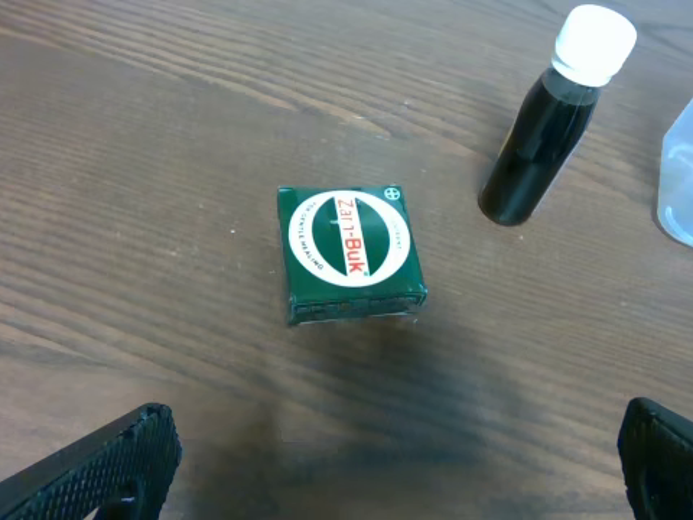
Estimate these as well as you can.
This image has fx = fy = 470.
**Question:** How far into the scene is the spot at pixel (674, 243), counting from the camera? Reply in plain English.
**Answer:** Around 27.2 cm.

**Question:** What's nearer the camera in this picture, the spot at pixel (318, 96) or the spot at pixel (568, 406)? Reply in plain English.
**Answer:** The spot at pixel (568, 406) sits closer.

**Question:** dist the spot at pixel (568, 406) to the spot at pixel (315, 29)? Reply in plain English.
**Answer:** Roughly 31.0 cm in a straight line.

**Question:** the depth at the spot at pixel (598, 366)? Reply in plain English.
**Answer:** Close to 22.1 cm.

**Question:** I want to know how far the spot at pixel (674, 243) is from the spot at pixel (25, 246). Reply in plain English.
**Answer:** Roughly 35.4 cm.

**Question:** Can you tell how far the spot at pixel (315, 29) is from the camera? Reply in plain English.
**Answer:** Depth: 35.6 cm.

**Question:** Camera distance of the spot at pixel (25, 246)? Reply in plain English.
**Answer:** It's 22.8 cm away.

